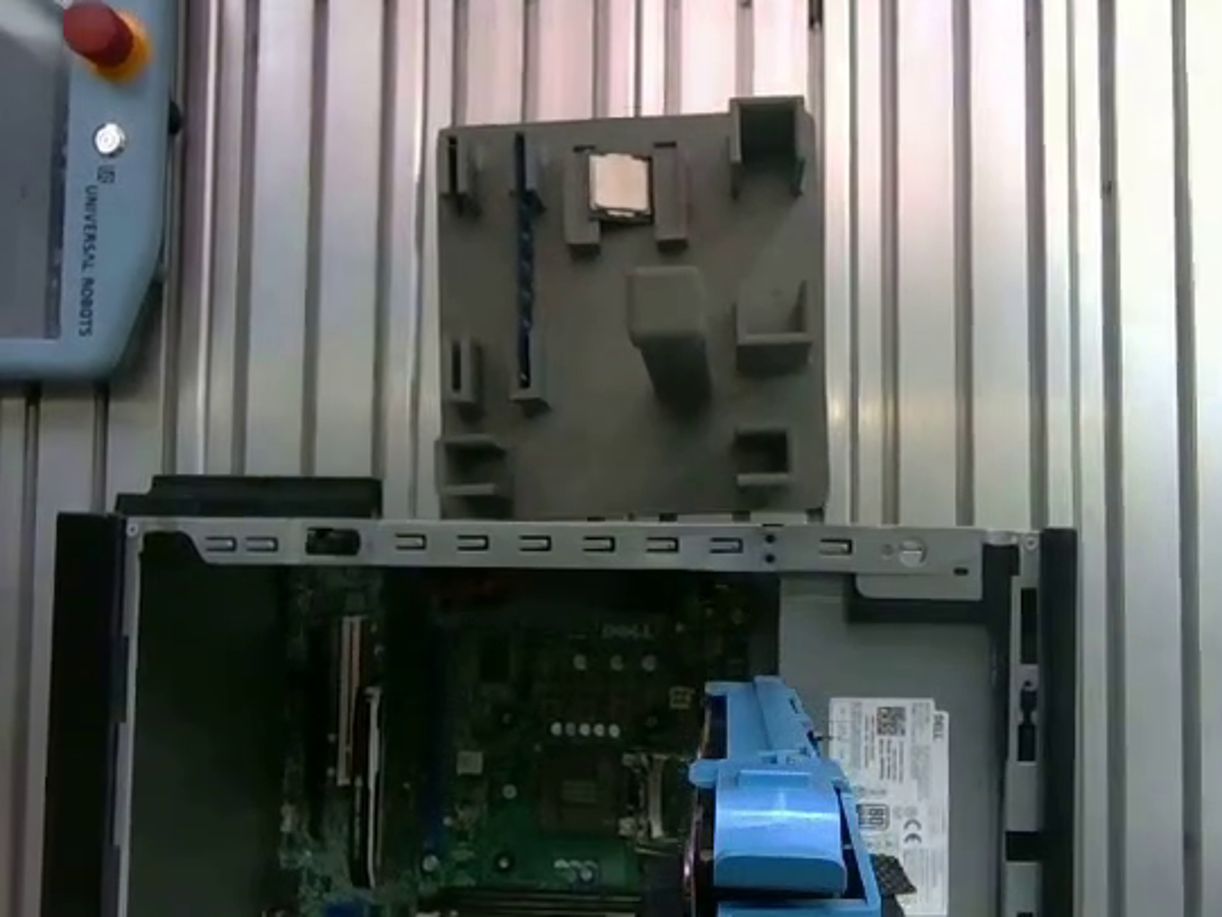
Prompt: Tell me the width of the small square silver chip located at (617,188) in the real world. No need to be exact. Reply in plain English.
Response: The true width of the small square silver chip located at (617,188) is 32 mm.

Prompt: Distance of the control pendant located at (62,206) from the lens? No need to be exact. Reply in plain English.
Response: The estimated depth of the control pendant located at (62,206) from the camera is 469 mm.

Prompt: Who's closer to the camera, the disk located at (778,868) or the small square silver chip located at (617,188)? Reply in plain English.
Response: Comparing how far the disk located at (778,868) and the small square silver chip located at (617,188) are from the camera, the nearer is the disk.

